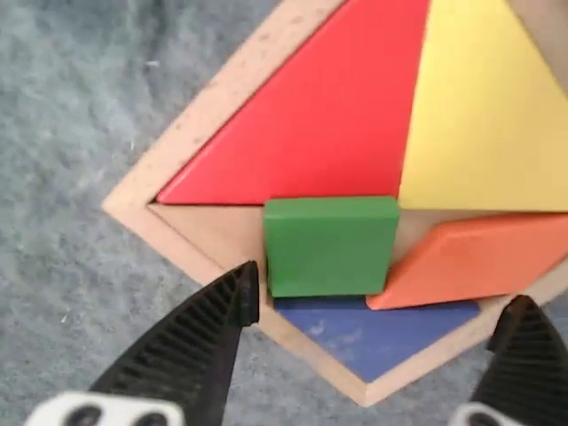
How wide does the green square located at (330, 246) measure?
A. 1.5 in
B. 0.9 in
A.
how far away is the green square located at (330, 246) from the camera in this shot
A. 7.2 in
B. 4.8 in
B.
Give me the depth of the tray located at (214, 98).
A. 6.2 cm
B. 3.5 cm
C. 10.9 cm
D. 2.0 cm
C.
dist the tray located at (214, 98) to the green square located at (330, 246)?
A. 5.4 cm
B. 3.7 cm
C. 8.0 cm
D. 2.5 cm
A.
